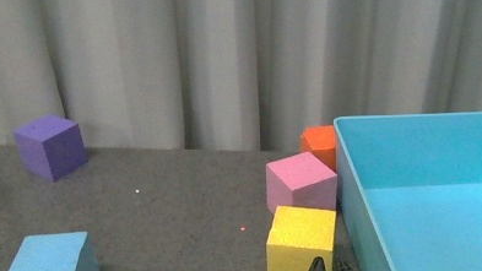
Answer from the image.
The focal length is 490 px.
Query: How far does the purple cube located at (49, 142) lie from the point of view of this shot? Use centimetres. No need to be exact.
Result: Looking through the camera, the purple cube located at (49, 142) is about 62 centimetres away.
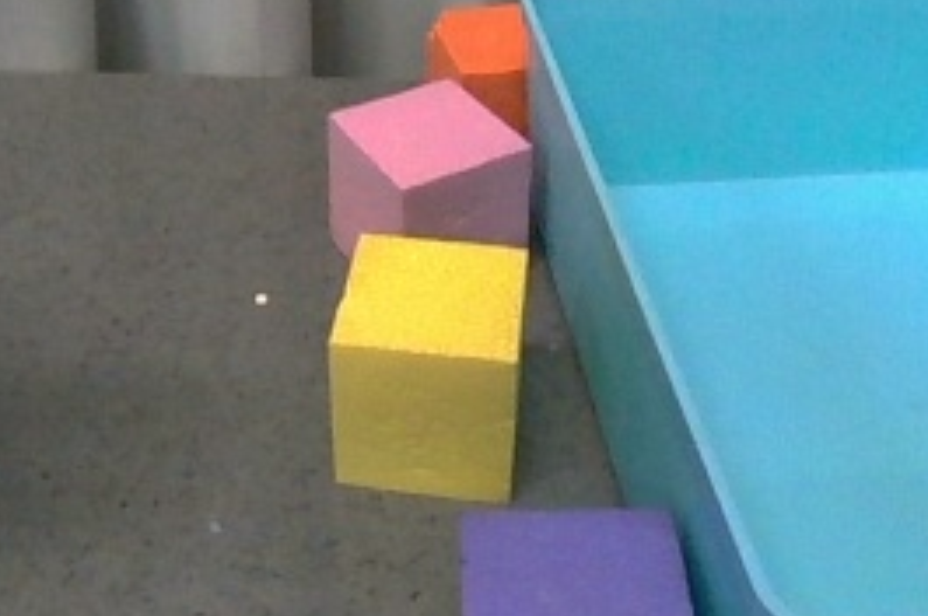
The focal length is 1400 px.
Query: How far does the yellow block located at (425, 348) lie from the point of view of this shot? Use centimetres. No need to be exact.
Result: Looking through the camera, the yellow block located at (425, 348) is about 43 centimetres away.
